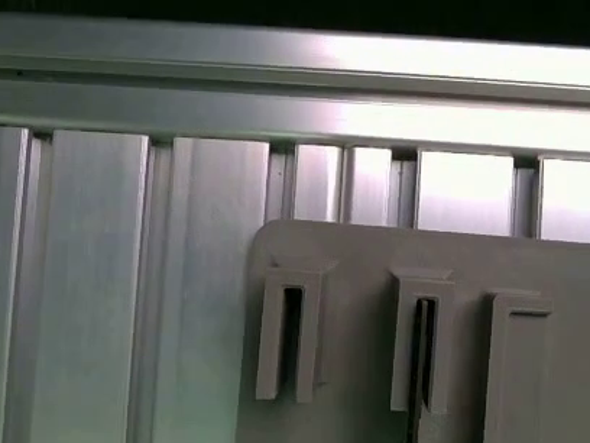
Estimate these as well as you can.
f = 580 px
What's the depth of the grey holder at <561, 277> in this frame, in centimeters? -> 17.0
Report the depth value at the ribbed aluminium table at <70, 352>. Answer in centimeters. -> 19.0
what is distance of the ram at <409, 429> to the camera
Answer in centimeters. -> 16.0
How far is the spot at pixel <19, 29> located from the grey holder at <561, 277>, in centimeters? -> 19.0
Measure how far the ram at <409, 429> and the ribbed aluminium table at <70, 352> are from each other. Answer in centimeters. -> 10.9
